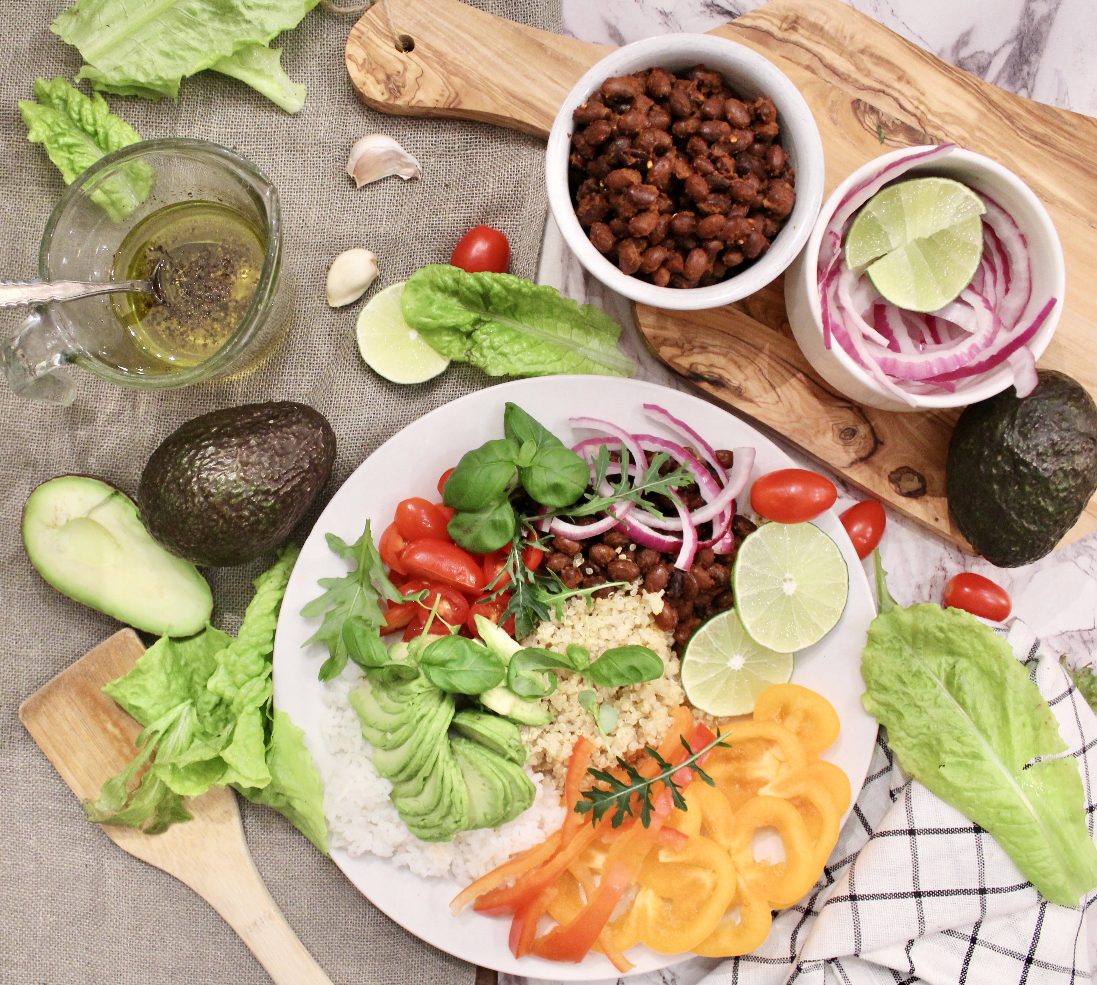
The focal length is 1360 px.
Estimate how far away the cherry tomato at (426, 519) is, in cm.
60.2
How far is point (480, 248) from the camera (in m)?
0.61
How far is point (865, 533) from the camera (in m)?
0.62
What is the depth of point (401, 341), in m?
0.62
